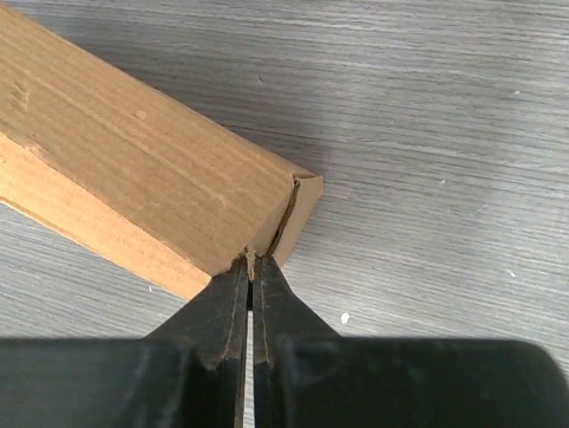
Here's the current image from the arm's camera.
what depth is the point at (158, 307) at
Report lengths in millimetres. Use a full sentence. In this image, the depth of the point at (158, 307) is roughly 271 mm.
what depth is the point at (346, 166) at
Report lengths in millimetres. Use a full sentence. In this image, the depth of the point at (346, 166) is roughly 230 mm.
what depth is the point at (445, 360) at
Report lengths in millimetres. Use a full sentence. In this image, the depth of the point at (445, 360) is roughly 35 mm.
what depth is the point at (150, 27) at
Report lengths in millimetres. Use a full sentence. In this image, the depth of the point at (150, 27) is roughly 246 mm.
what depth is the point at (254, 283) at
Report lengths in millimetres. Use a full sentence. In this image, the depth of the point at (254, 283) is roughly 117 mm.
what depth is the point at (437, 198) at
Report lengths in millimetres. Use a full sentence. In this image, the depth of the point at (437, 198) is roughly 222 mm.
